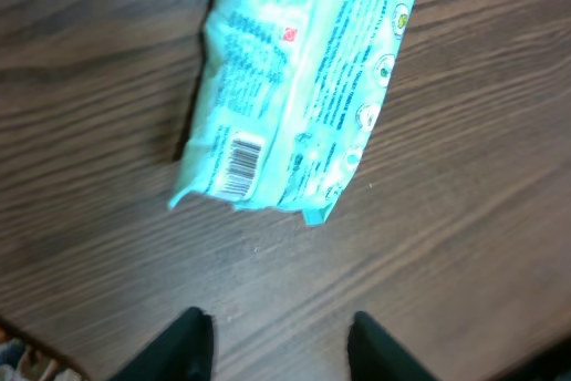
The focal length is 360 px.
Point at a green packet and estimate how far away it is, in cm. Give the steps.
Location: (302, 53)
Edge pixels: (202, 85), (376, 120)
Span in pixels = √((376 - 202)² + (120 - 85)²) = 177 px
Real span ≈ 7.2 cm
Depth = focal length × real span / span in pixels = 360 × 7.2 / 177 = 14.6 cm
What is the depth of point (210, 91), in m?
0.136
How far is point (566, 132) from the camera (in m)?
0.237
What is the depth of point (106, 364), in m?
0.194
